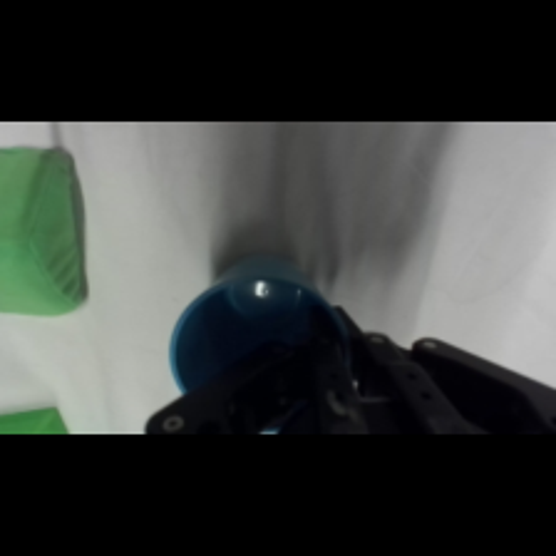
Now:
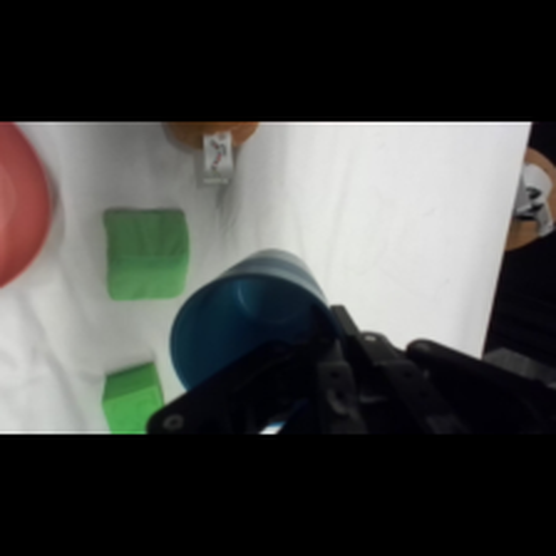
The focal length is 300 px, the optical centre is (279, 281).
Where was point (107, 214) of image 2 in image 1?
out of view
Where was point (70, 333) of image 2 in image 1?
out of view
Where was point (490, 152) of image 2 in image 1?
out of view
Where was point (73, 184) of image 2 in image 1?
out of view
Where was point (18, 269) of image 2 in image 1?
out of view
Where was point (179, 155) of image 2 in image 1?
out of view
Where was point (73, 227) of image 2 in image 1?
out of view
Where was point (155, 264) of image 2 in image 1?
out of view
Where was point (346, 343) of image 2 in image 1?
on the gripper
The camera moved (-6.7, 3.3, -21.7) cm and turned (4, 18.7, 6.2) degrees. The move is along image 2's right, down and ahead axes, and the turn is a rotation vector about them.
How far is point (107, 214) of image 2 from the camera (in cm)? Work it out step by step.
In image 1: out of view, so can't triangulate
Depth ~ 30.8 cm
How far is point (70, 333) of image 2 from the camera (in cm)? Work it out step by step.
In image 1: out of view, so can't triangulate
Depth ~ 32.8 cm
